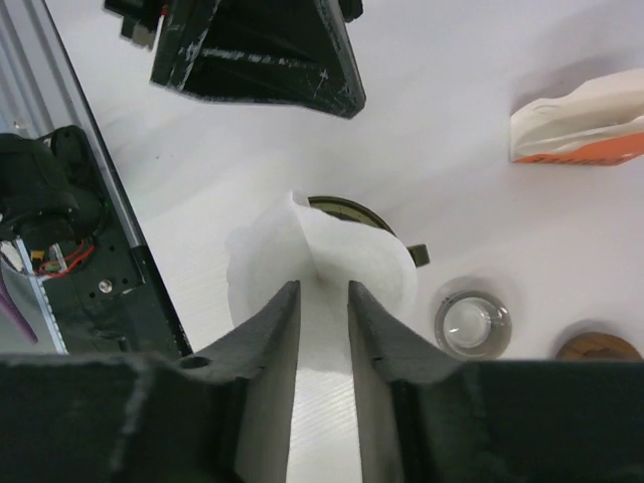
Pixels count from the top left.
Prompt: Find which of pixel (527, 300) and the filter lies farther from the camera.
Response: pixel (527, 300)

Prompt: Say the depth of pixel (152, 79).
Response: 5.2 in

